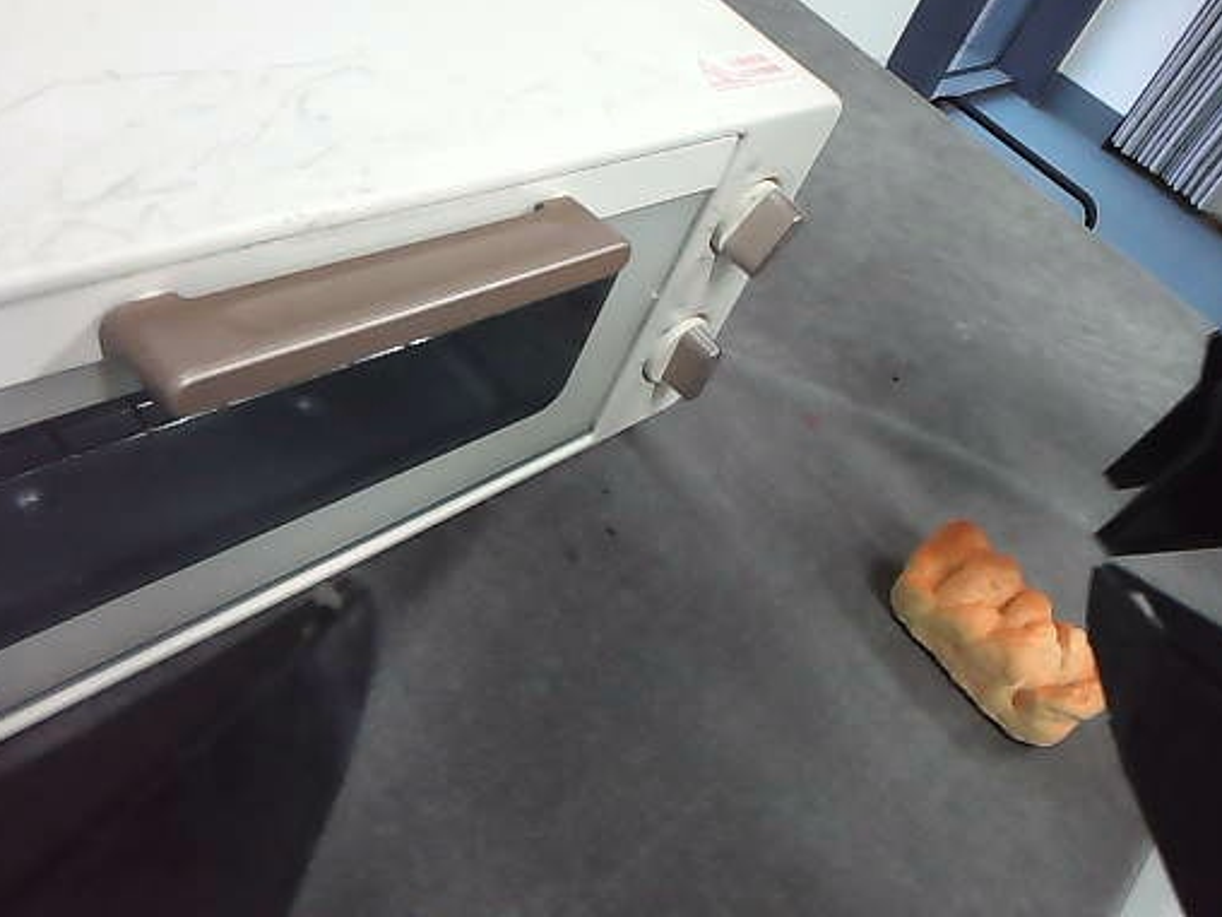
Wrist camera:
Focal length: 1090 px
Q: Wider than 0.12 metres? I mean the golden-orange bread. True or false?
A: false
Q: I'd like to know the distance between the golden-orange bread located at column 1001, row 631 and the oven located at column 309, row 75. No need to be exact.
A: 0.35 metres
